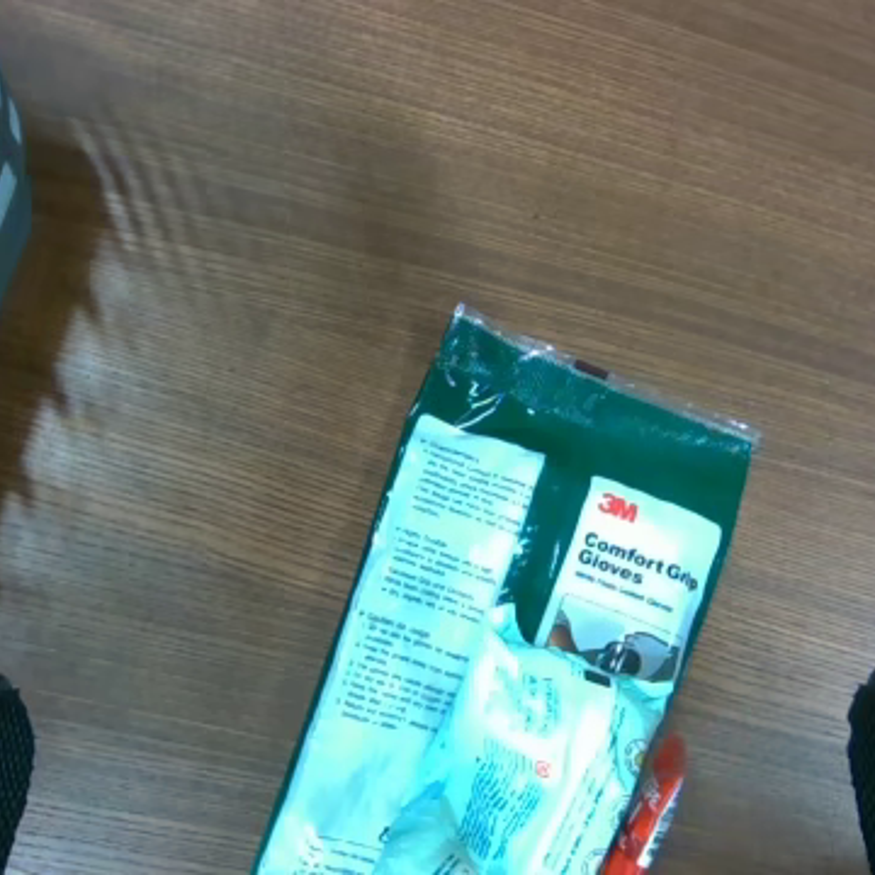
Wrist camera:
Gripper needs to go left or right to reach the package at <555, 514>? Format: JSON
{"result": "right"}

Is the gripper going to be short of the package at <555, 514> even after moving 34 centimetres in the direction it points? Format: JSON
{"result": false}

